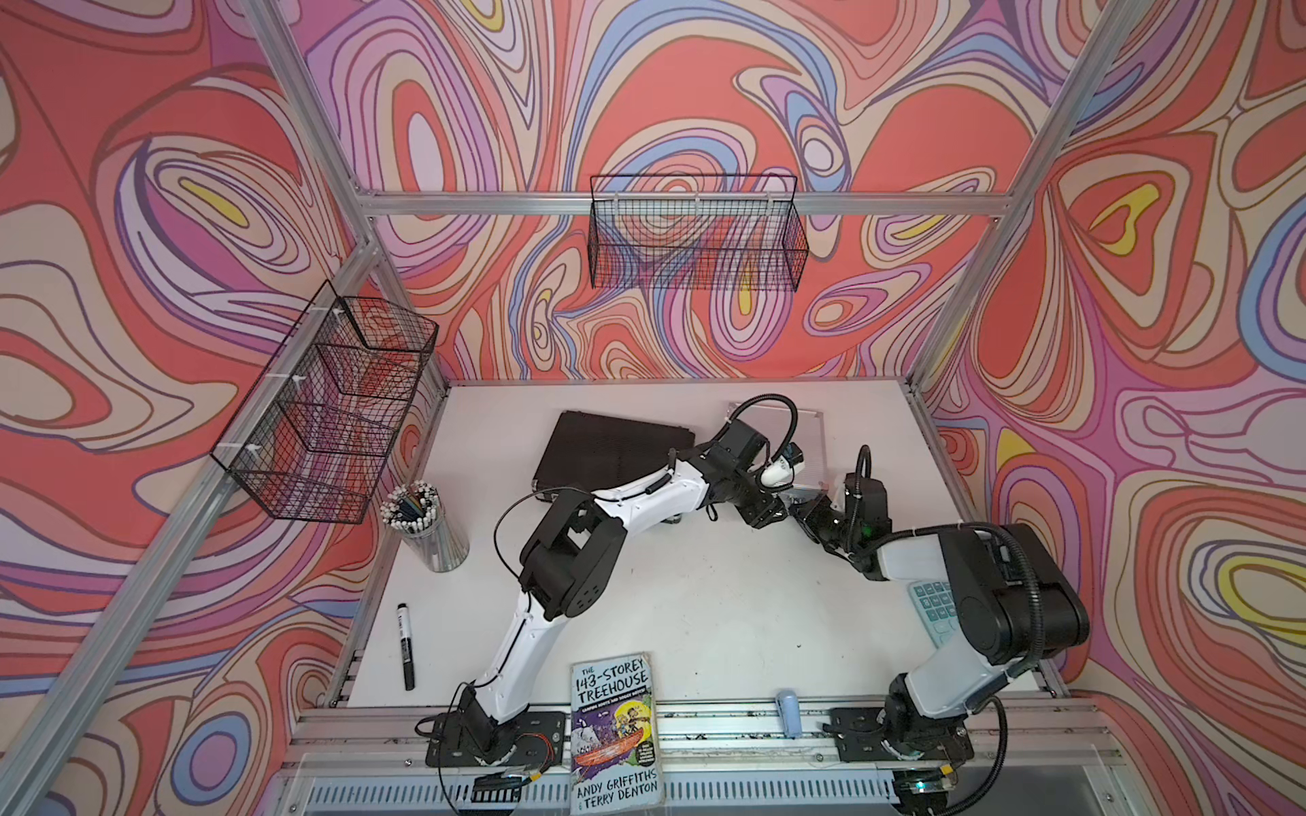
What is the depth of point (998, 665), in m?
0.49
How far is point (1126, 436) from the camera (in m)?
0.70
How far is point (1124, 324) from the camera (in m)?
0.71
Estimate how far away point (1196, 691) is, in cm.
62.1
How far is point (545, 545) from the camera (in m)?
0.57
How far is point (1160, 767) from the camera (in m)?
0.67
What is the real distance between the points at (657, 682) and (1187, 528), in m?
0.75
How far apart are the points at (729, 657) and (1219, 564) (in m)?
0.64
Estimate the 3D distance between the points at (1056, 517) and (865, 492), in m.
0.35
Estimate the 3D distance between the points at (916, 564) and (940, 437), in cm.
65.7
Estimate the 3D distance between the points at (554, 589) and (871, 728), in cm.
55.3
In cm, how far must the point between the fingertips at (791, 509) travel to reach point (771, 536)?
6.9
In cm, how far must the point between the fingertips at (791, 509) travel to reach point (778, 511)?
16.6
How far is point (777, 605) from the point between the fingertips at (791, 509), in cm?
19.1
